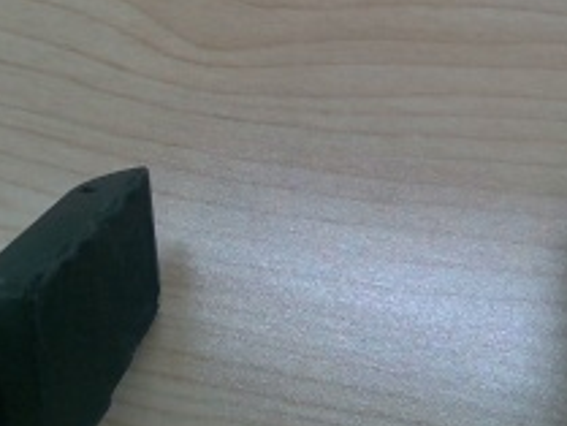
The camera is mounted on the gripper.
Operator: What's the distance to the point at (17, 413) from the camera position? Round it.
Robot: Roughly 7 centimeters.
Operator: How much distance lies between the point at (302, 109) and the point at (476, 373), point to point? Round it.
Robot: Roughly 6 centimeters.
Operator: 20 centimeters — is the point at (476, 373) closer than that to the camera?
Robot: Yes.
Operator: How far off is the point at (99, 389) from whoever took this picture? Round it.
Robot: Roughly 8 centimeters.
